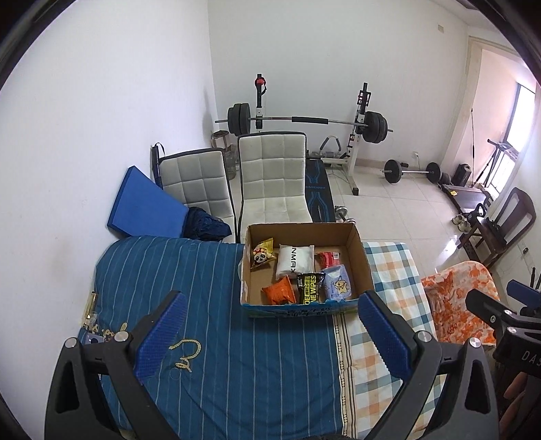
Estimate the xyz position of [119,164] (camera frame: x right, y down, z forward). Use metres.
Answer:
(-0.631, -0.240, 0.695)

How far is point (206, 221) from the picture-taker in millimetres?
1099

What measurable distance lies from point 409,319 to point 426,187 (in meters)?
2.46

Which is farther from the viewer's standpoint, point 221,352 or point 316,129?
point 316,129

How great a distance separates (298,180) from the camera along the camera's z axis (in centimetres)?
126.4

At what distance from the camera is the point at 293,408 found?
34.8 cm

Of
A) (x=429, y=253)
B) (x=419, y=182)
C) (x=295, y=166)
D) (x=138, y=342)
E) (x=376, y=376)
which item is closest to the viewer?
(x=138, y=342)

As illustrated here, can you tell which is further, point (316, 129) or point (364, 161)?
point (364, 161)

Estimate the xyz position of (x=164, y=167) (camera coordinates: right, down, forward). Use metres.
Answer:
(-0.555, -0.282, 0.986)

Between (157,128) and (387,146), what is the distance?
2.39 m

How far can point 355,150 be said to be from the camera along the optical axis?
1990mm

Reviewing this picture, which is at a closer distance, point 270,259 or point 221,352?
point 221,352

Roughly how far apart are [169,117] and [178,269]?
958 millimetres

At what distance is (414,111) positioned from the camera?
1.76m

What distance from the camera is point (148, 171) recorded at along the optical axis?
92.9 centimetres

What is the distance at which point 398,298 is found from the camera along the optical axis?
53.2 cm

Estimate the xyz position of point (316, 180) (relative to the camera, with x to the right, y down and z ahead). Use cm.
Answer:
(41.5, -35.6, 185.4)

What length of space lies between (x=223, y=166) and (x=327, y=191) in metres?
1.04

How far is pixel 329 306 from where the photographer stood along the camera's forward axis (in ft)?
1.51

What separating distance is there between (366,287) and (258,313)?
0.29 meters

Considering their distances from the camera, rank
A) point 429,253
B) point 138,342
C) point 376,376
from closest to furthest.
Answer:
point 138,342 < point 376,376 < point 429,253

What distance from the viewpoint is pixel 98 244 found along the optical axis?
58.5 centimetres

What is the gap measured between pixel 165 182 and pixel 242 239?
20.84 inches
